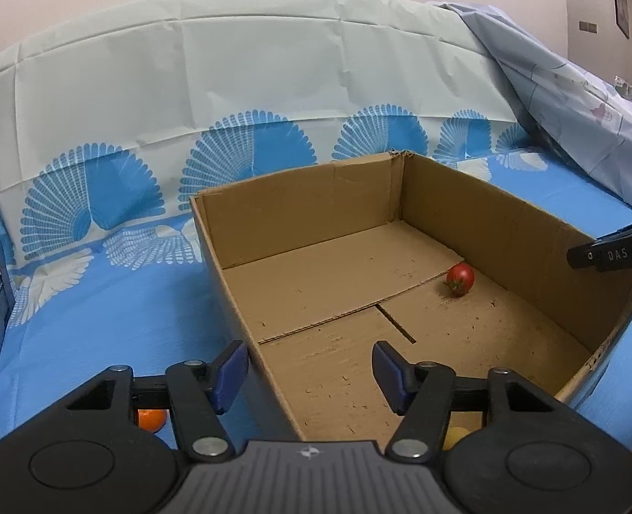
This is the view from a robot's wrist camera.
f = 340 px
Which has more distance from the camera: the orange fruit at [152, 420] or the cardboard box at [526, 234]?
cardboard box
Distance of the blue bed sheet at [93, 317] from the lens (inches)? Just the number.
14.0
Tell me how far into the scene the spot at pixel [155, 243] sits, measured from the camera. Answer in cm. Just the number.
50.1
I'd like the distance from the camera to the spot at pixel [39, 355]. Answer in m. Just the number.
0.295
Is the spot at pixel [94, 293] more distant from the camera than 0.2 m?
yes
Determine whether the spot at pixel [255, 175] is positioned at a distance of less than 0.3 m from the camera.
no
